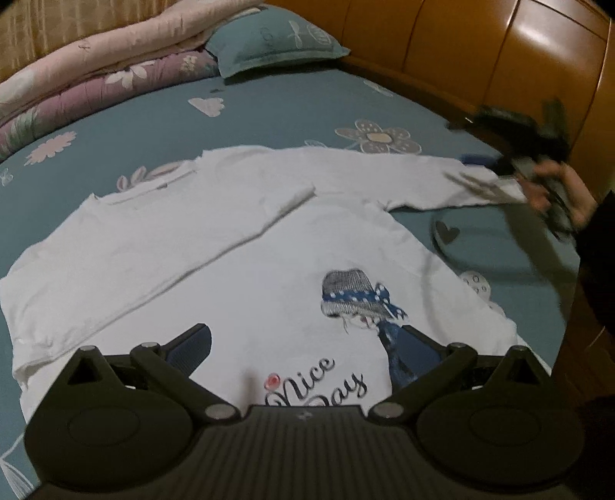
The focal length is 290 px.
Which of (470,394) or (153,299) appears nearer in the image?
(470,394)

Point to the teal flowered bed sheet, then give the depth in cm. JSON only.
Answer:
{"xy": [291, 104], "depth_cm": 55.8}

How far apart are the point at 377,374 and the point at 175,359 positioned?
0.544 feet

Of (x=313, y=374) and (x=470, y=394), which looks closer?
(x=470, y=394)

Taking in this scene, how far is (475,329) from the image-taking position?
0.25 metres

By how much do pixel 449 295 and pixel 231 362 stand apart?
221mm

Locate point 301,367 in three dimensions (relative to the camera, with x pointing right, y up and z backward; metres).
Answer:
(-0.003, -0.083, -0.214)

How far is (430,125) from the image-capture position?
0.57 meters

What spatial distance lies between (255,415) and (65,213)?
0.42 m

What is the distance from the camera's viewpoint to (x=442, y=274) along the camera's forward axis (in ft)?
0.95

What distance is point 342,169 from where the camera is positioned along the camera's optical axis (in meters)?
0.38

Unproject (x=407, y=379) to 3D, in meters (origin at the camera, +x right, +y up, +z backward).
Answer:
(0.084, -0.098, -0.214)

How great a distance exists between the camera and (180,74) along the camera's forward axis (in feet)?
2.06

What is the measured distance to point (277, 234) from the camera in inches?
11.75

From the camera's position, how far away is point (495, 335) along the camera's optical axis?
24.3 cm

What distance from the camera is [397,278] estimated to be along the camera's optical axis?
0.28 m

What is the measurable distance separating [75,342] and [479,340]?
1.268 ft
